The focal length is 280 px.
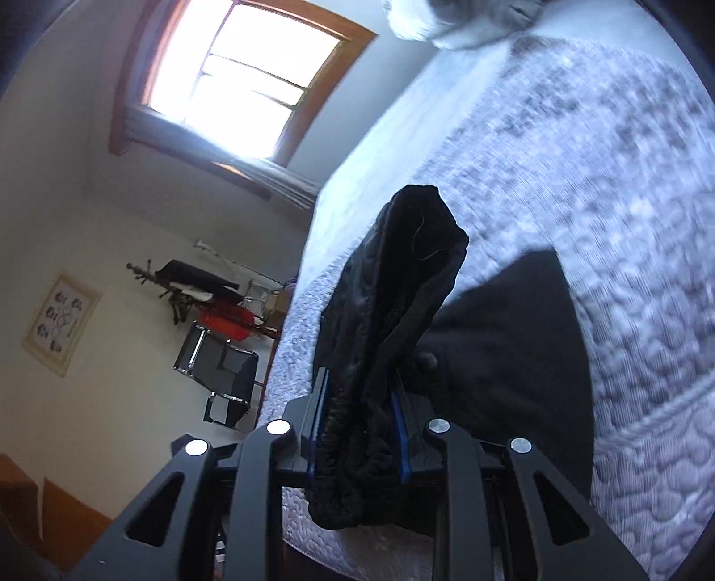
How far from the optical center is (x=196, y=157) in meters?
2.023

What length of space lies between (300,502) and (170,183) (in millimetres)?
3072

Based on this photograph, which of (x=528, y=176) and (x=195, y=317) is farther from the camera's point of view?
(x=195, y=317)

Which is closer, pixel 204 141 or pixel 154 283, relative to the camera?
pixel 204 141

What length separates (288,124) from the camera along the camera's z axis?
6.154 ft

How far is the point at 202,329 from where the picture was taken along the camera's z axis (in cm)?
183.7

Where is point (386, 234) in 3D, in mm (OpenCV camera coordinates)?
(11, -26, 101)

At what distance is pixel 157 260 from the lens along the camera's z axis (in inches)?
94.21

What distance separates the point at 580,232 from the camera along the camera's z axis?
7.29 inches

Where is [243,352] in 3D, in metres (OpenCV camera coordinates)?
(-0.948, 0.409, 2.131)

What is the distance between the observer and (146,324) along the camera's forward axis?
2075mm

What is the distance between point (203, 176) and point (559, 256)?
2.910 meters

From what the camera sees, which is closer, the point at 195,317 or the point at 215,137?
the point at 215,137

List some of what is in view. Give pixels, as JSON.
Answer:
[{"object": "pants", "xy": [393, 322]}, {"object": "bedspread", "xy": [603, 179]}]

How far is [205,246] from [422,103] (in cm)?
269.8

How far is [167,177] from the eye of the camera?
213.8 centimetres

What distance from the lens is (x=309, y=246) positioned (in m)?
1.394

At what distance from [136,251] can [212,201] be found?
107.2 cm
